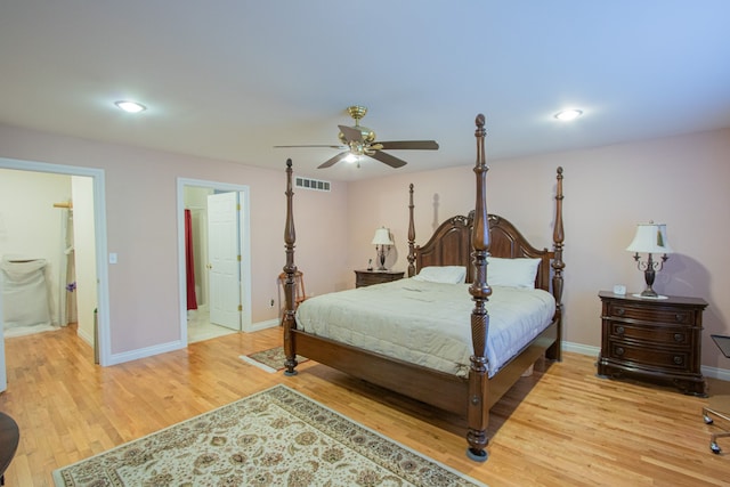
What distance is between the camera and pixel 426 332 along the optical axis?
2.50 metres

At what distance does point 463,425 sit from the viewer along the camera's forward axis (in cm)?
256

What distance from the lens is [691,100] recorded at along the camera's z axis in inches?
101

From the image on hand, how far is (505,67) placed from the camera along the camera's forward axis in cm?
204

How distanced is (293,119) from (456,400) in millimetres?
2496

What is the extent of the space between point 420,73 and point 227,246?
3980 millimetres

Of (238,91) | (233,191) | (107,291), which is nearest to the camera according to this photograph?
(238,91)

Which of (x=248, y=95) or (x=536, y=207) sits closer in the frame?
(x=248, y=95)

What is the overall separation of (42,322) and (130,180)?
3302 mm

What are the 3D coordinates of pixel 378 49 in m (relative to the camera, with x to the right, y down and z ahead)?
(0.07, -1.04, 1.84)

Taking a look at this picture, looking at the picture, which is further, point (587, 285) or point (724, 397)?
point (587, 285)

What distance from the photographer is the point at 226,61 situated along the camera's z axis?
1.96 m

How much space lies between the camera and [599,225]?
391cm

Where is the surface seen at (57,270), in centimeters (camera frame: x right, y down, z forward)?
(-483, 43, 542)

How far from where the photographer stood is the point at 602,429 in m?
2.50

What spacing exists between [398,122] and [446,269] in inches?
90.2

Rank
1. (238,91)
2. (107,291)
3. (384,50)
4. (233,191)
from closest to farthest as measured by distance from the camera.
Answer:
(384,50)
(238,91)
(107,291)
(233,191)

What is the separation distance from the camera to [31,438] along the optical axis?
2398 mm

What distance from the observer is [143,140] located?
362 cm

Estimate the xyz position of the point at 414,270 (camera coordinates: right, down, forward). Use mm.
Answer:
(758, 418, 5262)

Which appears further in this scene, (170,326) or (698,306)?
(170,326)

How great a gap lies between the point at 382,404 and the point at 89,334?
13.3 feet

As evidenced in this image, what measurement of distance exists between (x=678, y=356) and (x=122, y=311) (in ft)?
18.2
